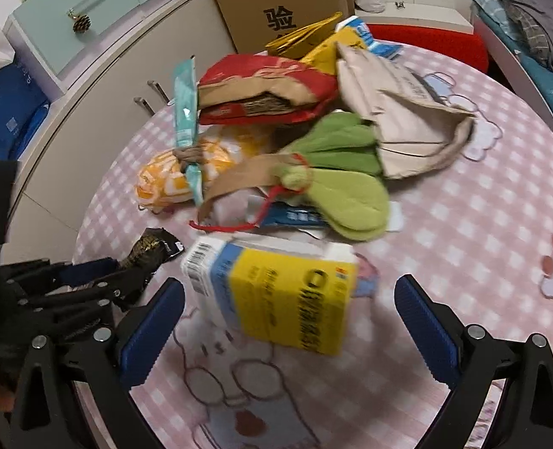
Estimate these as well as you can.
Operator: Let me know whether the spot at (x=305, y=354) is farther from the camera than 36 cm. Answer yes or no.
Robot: No.
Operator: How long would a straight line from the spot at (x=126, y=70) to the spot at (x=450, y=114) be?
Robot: 66.8 cm.
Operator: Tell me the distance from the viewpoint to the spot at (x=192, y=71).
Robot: 16.2 cm.
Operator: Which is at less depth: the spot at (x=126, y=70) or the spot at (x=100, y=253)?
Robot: The spot at (x=100, y=253).
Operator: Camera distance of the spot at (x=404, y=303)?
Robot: 10.1 cm.
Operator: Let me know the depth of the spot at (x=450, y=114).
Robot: 14.3 cm.
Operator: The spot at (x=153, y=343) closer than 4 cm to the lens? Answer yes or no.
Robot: No.
